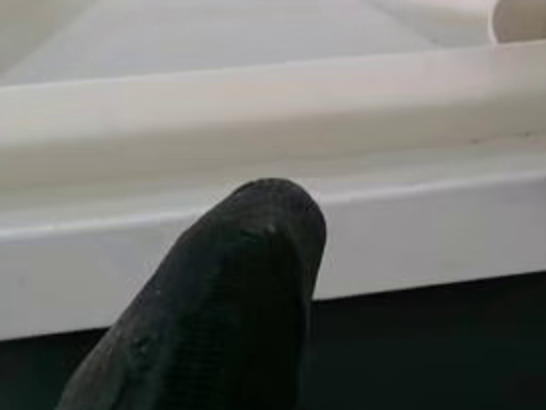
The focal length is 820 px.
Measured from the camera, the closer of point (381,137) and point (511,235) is point (511,235).
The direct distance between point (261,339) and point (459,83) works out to 14 centimeters.
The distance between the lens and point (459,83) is 20 centimeters.
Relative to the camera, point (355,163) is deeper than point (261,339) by 13 centimeters.
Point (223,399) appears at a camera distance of 7 centimeters.
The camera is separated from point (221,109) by 20 centimeters.
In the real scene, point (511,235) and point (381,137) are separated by 5 centimeters, point to point.
